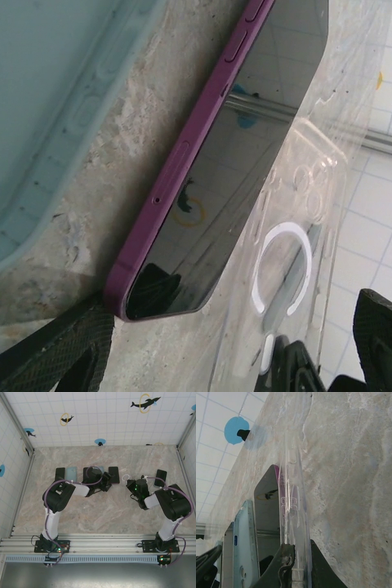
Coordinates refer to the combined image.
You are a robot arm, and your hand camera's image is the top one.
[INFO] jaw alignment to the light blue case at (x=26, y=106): 37 millimetres left, 62 millimetres up
